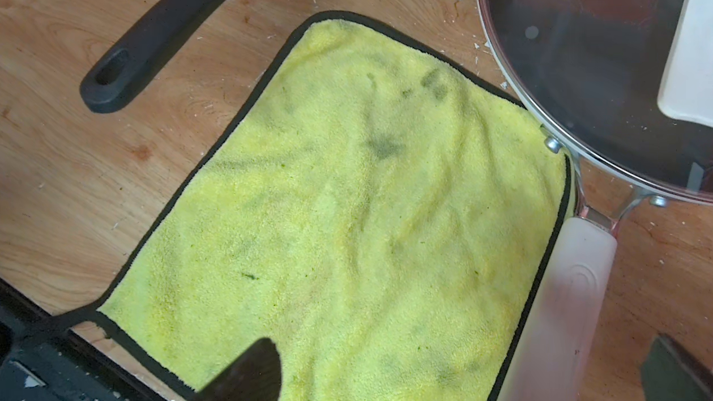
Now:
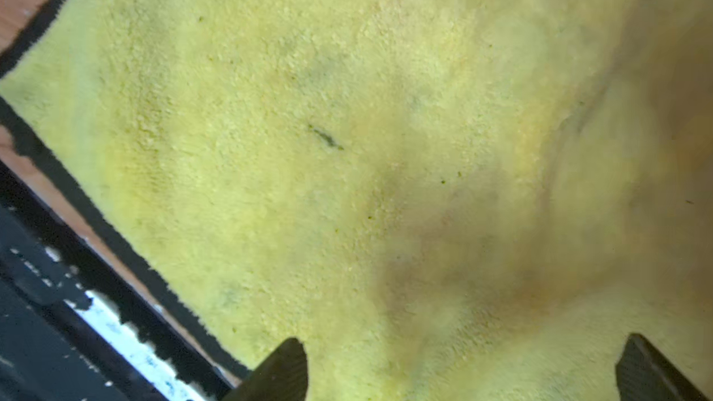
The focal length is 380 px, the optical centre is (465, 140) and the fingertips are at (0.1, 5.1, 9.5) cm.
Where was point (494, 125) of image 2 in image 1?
[324, 242]
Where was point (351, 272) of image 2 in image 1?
[269, 337]
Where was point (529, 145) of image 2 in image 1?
[338, 243]
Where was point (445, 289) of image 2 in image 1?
[316, 328]
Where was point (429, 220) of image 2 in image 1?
[303, 296]
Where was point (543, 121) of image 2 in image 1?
[341, 231]
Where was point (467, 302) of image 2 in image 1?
[329, 331]
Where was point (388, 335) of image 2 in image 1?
[291, 362]
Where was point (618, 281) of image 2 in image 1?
[401, 291]
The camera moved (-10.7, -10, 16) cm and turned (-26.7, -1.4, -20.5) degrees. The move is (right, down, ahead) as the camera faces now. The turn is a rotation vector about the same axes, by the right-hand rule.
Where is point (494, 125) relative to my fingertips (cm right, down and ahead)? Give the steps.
In image 1: (324, 242)
Lens distortion: small
Corrected for the turn = (324, 242) rotated by (26.7, 1.4, 20.5) degrees = (337, 10)
Parallax in x = 337 - 494 = -157 px
Pixels from centre = 337 - 465 = -128 px
Depth = (focal length * move right - pixels from centre * move ahead) / parallax = (380 * (-10.7) - (-128) * 16) / (-157) = (-4066 - (-2048)) / (-157) = -2018 / (-157) = 12.9 cm
Right of the camera = (x - centre x) * depth / focal length = (494 - 465) * 12.9 / 380 = 1.0 cm
Down from the camera = (y - centre y) * depth / focal length = (125 - 140) * 12.9 / 380 = -0.5 cm
Offset = (right, down, depth) - fingertips = (1.0, -0.5, 12.9) - (0.1, 5.1, 9.5) = (0.9, -5.6, 3.4) cm
Between the fingers? no
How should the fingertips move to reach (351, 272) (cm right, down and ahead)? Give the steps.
In image 1: (269, 337)
Lens distortion: small
Corrected for the turn = (269, 337) rotated by (26.7, 1.4, 20.5) degrees = (273, 77)
Parallax in y = 77 - 272 = -195 px
Pixels from centre = 77 - 140 = -63 px
Depth = (focal length * move down - pixels from centre * move ahead) / parallax = (380 * (-10) - (-63) * 16) / (-195) = (-3800 - (-1008)) / (-195) = -2792 / (-195) = 14.3 cm
Right of the camera ~ -4.3 cm
Down from the camera ~ 4.6 cm
Offset = (right, down, depth) - fingertips = (-4.3, 4.6, 14.3) - (0.1, 5.1, 9.5) = (-4.4, -0.5, 4.8) cm
Between the fingers? no
